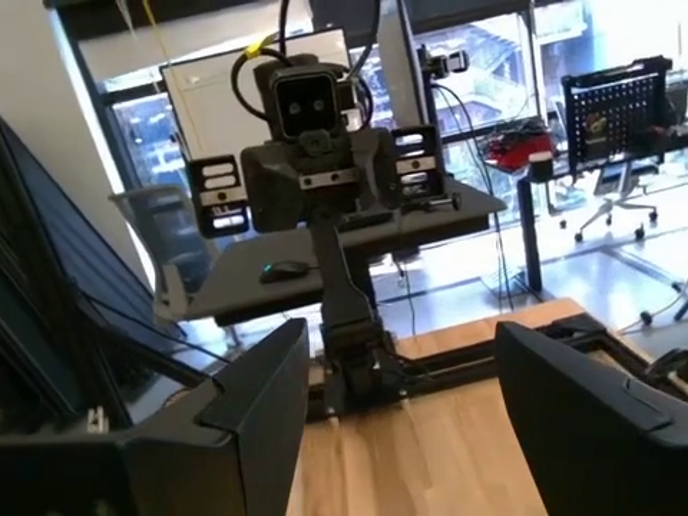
- lens-to-point at (189,105) distance: 3.08 m
- far object the point at (222,321) vs the point at (480,171): The point at (480,171)
- Euclidean the point at (189,105)–the point at (480,171): 1.93 m
